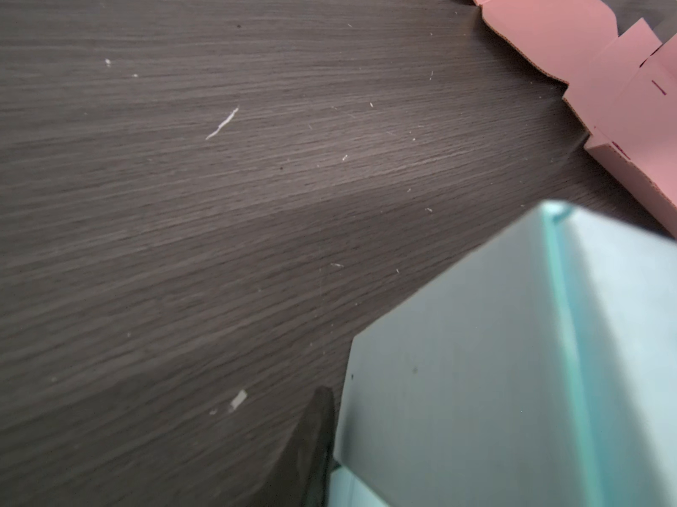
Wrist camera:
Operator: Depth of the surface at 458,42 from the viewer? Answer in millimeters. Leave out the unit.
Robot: 206
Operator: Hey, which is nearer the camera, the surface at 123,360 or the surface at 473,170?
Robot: surface at 123,360
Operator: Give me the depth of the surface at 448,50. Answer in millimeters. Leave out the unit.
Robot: 200
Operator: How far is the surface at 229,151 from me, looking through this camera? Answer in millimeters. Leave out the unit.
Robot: 140
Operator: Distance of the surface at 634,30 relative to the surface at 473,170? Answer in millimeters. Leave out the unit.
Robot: 309
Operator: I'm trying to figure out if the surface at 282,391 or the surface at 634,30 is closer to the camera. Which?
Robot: surface at 282,391
